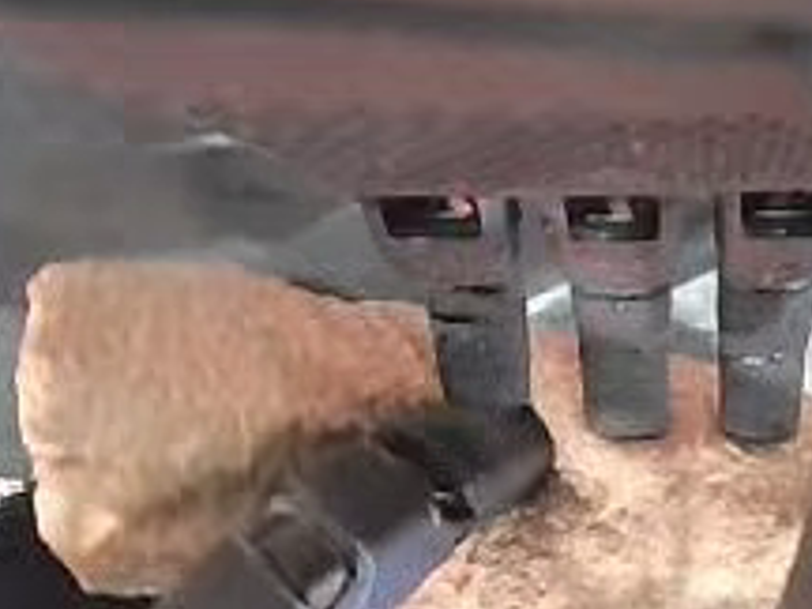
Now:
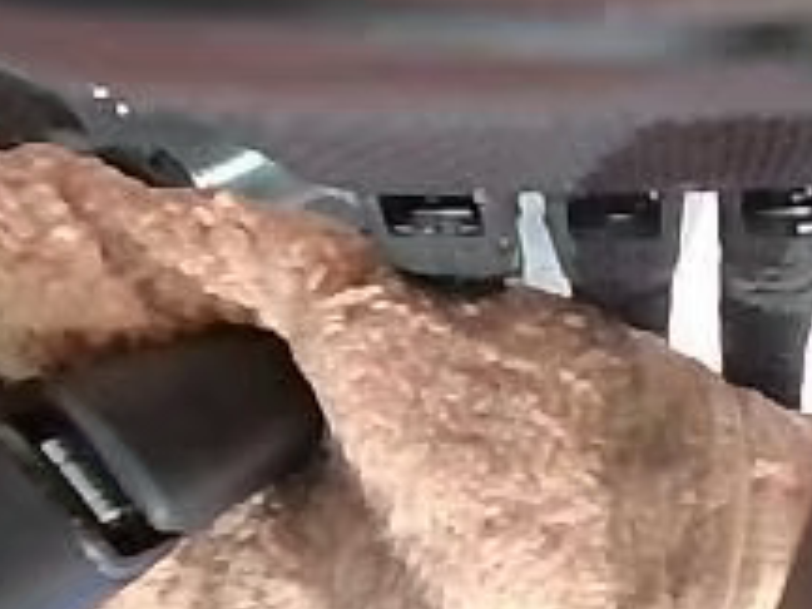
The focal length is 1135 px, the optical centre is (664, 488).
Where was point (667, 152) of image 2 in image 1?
on the gripper
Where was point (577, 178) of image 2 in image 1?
on the gripper
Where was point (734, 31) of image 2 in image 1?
on the gripper
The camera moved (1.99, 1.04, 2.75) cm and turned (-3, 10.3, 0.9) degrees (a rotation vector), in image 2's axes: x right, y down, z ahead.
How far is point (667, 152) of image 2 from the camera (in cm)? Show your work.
In image 1: it moves with the camera, so can't triangulate
Estimated depth ≈ 8.6 cm
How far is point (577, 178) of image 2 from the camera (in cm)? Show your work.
In image 1: it moves with the camera, so can't triangulate
Estimated depth ≈ 9.1 cm
